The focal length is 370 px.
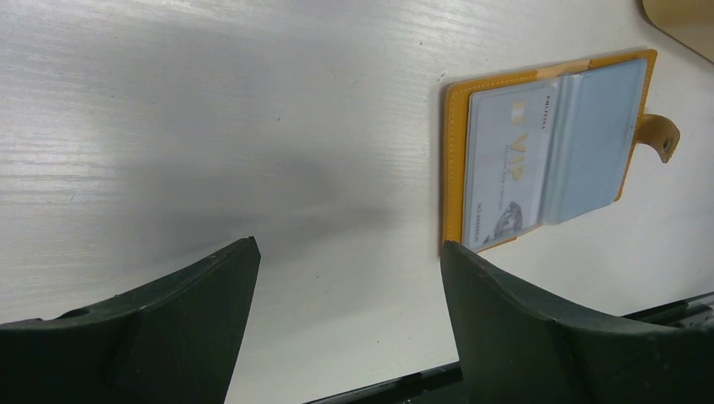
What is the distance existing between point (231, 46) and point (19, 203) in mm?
89

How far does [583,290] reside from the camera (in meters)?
0.312

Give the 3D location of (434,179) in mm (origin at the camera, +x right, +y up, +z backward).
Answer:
(39, 14, -194)

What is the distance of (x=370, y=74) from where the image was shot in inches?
6.18

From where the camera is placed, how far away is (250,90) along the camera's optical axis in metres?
0.139

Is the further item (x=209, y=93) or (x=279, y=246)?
(x=279, y=246)

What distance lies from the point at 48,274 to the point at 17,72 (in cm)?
7.1

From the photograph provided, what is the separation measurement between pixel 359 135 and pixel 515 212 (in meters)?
0.113

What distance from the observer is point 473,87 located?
0.573 ft

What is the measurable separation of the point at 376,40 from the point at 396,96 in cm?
2.6

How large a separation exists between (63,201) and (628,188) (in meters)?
0.347

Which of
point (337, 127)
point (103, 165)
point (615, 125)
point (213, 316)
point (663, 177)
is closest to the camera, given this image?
point (213, 316)

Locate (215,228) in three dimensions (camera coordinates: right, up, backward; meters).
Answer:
(-0.062, -0.009, -0.154)

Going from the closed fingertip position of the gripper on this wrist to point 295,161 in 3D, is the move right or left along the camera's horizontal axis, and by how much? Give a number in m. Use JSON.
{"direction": "left", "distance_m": 0.024}

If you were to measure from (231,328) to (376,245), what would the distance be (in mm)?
93

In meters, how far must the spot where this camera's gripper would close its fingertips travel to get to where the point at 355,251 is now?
0.042

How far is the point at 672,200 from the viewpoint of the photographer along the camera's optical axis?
12.53 inches

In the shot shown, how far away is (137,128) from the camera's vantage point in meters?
0.128

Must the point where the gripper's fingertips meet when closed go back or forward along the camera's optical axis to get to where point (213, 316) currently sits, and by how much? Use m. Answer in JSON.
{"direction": "back", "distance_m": 0.044}

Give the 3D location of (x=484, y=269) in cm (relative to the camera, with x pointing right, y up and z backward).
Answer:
(3.6, -1.9, -10.7)

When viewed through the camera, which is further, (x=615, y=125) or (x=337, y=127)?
(x=615, y=125)

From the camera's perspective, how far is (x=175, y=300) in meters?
0.085

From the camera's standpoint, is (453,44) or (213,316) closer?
(213,316)

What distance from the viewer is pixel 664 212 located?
321mm

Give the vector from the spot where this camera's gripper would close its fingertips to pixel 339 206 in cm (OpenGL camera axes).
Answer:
(-0.6, 1.6, -2.7)

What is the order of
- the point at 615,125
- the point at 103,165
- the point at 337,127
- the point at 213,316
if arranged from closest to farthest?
the point at 213,316, the point at 103,165, the point at 337,127, the point at 615,125

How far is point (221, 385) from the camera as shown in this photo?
11.1 centimetres
